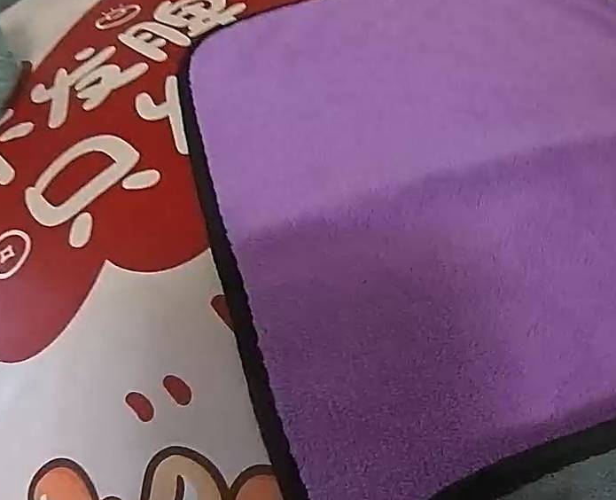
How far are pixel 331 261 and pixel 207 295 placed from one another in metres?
0.048

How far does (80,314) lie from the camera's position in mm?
208

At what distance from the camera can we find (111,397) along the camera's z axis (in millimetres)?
184

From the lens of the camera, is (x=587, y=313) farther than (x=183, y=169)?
No

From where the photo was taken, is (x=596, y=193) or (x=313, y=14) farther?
(x=313, y=14)

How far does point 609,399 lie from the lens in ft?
0.502

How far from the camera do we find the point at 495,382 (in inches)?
6.39

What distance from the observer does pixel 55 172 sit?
26.6 cm

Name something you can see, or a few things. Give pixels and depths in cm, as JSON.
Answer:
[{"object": "towel", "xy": [517, 225], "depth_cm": 19.8}]

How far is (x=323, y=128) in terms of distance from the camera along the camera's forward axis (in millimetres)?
242

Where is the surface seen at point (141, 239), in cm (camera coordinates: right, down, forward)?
(-7.0, -0.7, 22.5)

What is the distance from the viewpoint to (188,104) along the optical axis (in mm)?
273

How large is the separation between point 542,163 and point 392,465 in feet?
0.468

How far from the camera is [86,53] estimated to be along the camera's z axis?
1.116 ft

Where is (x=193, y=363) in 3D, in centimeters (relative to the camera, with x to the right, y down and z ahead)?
(-4.1, 3.8, 18.6)

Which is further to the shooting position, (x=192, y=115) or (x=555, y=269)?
(x=192, y=115)

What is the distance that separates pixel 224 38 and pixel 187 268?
0.163m

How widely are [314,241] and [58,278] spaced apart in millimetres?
113
